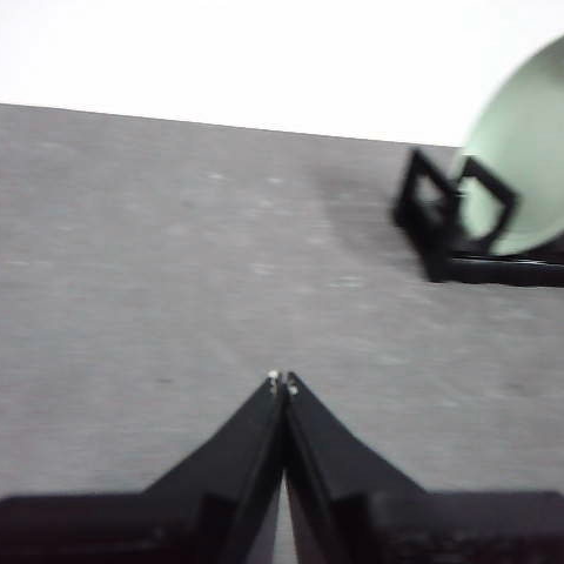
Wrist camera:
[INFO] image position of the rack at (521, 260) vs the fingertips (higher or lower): higher
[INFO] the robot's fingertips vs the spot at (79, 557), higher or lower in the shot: higher
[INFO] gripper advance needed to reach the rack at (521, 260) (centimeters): 32
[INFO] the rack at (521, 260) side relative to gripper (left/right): right
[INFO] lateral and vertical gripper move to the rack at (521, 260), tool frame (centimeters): right 20, then down 7
